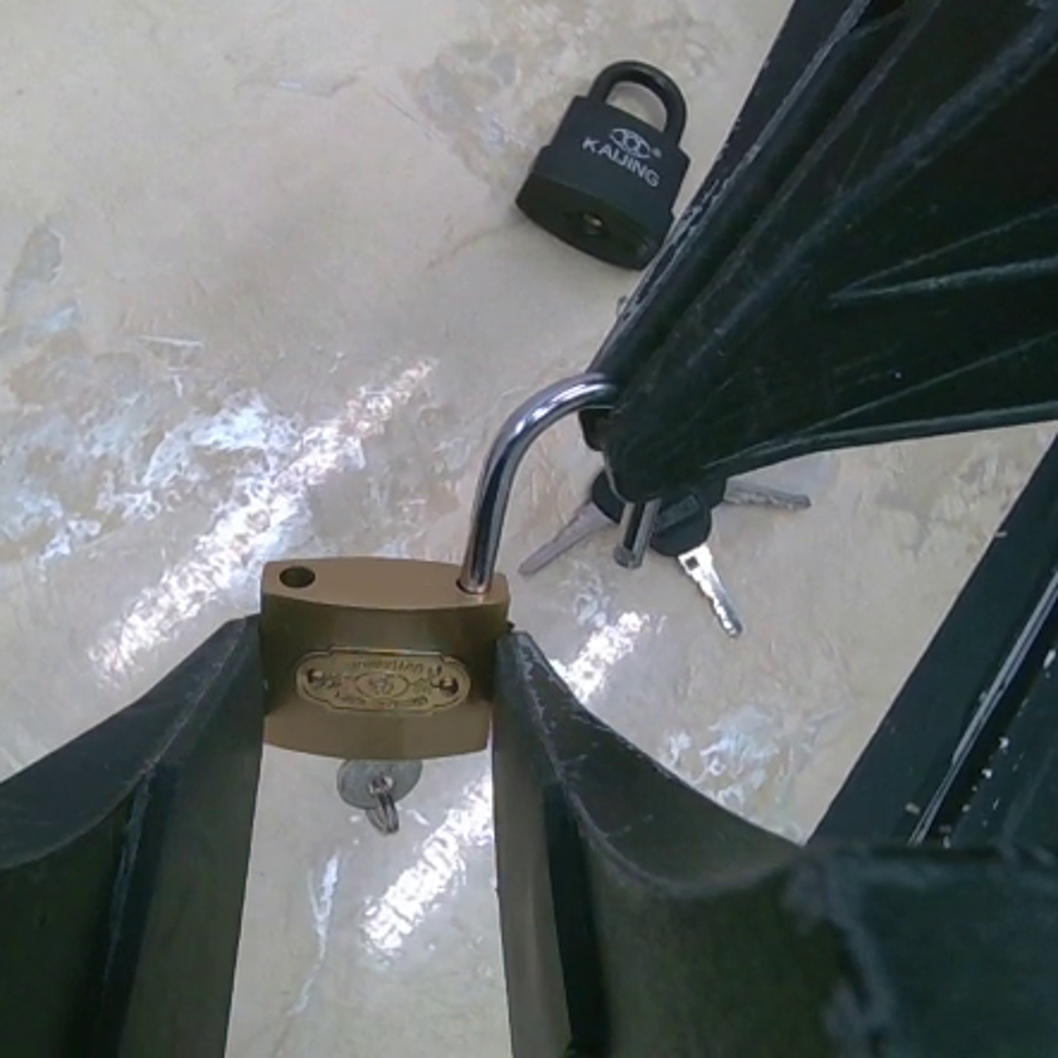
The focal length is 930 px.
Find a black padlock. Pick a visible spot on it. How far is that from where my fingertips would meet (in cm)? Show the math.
Where the fingertips would meet: at (376, 646), depth ≈ 14.8 cm
Black padlock: at (600, 187), depth ≈ 33.8 cm
Ahead = object depth - fingertip depth = 33.8 - 14.8 = 19.0 cm
Right of the fingertips ≈ 7.1 cm
Down from the fingertips ≈ -13.5 cm
Total distance = sqrt(ahead^2 + right^2 + down^2) = sqrt(19.0^2 + 7.1^2 + (-13.5)^2) = 24.4 cm
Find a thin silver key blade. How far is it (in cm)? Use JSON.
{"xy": [696, 562], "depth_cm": 33.7}
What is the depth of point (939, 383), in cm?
12.1
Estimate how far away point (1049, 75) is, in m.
0.092
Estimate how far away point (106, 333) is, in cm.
31.2
